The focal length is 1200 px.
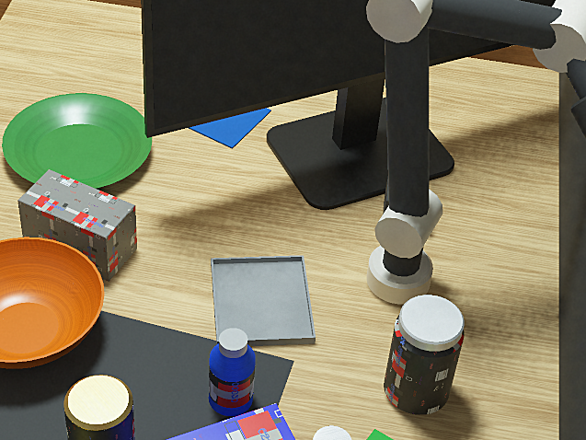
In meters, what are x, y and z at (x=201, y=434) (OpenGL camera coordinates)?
(-0.094, -0.219, -1.229)

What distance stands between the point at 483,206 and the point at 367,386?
13.51 inches

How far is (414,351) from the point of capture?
4.084 ft

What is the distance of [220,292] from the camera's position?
1.424 metres

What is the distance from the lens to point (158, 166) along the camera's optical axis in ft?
5.181

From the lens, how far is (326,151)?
160.6cm

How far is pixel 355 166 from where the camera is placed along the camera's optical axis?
5.213ft

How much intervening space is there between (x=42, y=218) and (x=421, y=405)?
0.492m

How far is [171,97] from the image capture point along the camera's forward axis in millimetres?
1399

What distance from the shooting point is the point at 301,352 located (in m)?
1.372

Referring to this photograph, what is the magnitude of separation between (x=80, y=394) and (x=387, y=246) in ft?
1.337

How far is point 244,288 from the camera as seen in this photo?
4.694 feet

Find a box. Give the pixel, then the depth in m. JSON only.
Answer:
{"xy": [80, 220], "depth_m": 1.393}

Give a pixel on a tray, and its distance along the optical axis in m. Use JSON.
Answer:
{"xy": [263, 299], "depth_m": 1.420}

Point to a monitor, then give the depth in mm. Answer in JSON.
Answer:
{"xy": [282, 65], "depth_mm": 1444}

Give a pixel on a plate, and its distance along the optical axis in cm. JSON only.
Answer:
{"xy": [77, 139], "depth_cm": 160.0}

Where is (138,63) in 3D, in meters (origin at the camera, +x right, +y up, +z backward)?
(-0.223, 0.226, -1.732)

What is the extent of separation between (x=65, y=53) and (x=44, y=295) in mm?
473
